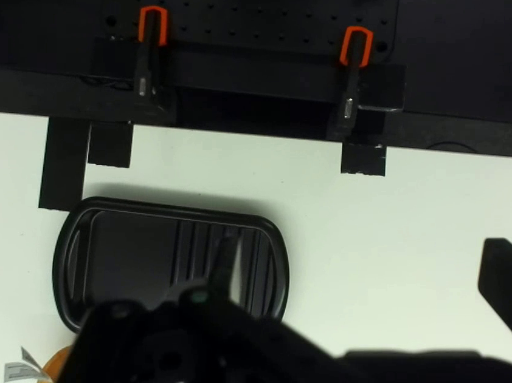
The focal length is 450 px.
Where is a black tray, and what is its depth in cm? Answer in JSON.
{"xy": [137, 247], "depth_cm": 51.5}
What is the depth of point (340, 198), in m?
0.510
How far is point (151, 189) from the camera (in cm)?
51.6
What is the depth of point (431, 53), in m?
0.470
